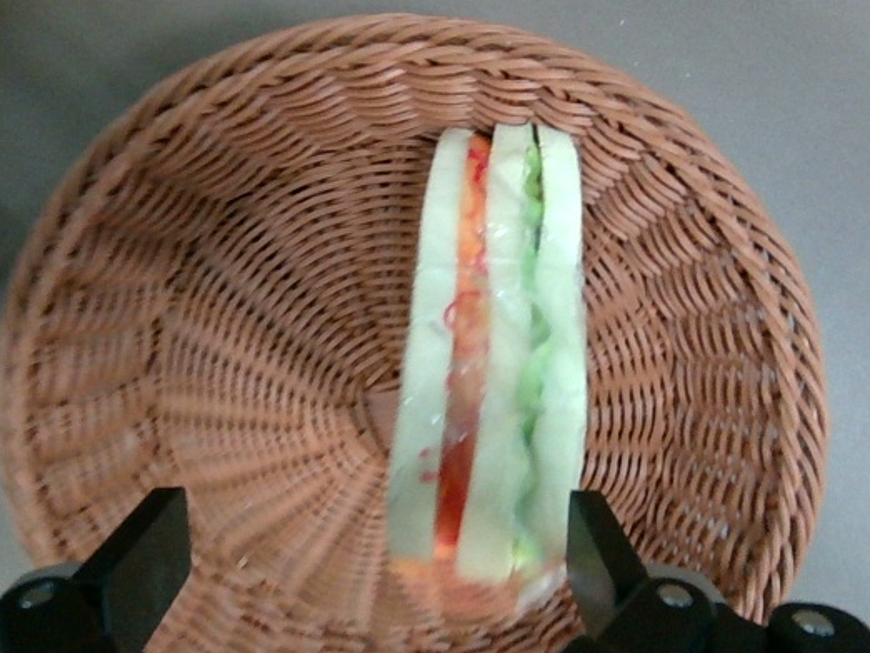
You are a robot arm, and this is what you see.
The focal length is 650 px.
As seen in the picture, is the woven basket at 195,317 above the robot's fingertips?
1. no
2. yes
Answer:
2.
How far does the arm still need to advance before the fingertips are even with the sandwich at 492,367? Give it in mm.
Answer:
16 millimetres.
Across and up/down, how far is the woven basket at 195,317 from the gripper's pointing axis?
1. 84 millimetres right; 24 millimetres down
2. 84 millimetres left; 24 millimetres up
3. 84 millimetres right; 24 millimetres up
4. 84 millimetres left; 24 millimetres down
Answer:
2.
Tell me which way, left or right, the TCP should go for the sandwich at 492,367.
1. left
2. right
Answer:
2.
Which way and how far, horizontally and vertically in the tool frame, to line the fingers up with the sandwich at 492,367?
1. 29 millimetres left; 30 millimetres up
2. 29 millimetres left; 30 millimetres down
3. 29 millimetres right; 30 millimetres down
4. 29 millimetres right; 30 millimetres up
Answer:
4.
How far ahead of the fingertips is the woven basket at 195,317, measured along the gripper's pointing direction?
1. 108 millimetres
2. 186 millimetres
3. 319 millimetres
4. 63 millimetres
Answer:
1.
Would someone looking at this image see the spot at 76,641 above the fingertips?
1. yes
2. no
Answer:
2.
